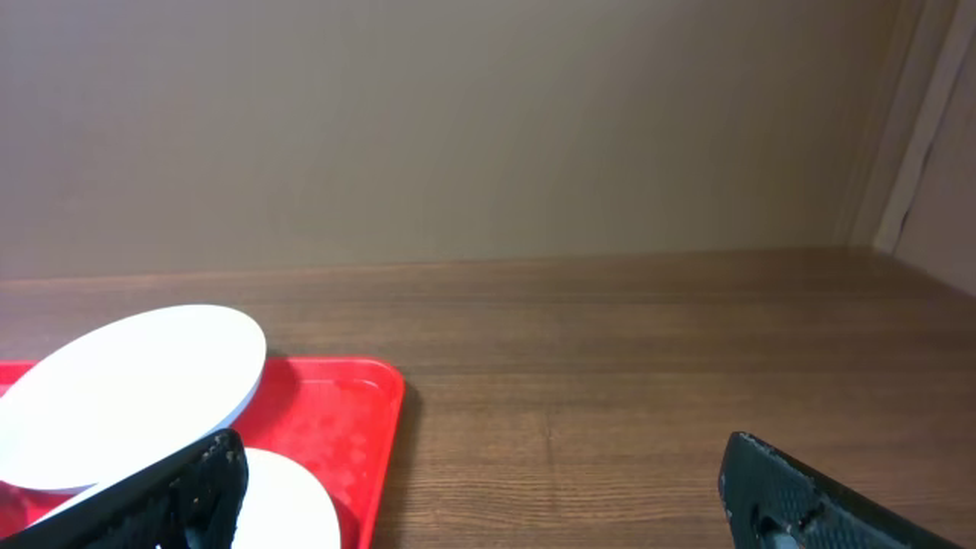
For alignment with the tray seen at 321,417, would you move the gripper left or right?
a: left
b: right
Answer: a: left
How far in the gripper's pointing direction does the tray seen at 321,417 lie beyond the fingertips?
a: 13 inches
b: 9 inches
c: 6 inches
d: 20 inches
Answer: b: 9 inches
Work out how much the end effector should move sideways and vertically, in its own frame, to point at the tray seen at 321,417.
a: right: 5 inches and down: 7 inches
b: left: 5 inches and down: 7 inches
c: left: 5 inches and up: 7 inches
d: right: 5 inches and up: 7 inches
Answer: b: left: 5 inches and down: 7 inches
